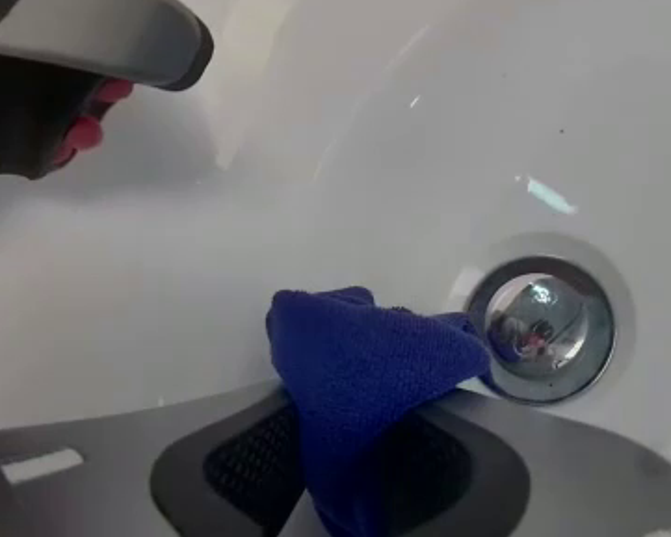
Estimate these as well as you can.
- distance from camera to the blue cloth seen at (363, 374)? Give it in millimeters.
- About 82 mm
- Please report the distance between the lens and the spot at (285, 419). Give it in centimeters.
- About 8.6 cm
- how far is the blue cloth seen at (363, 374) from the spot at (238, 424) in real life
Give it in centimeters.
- About 3.8 cm
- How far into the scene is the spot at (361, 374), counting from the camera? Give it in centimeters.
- About 8.2 cm
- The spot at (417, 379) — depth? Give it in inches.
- About 3.2 in
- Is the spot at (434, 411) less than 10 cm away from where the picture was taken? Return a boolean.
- True
